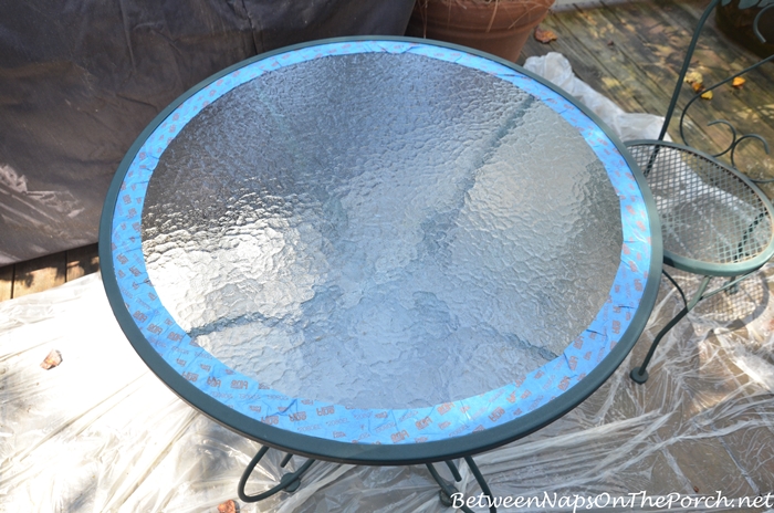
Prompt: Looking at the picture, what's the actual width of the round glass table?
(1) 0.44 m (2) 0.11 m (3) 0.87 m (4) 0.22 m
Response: (3)

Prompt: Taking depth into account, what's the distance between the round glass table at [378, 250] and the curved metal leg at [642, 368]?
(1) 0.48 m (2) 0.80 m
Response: (2)

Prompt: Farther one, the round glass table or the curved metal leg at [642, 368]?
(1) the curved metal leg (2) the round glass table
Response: (1)

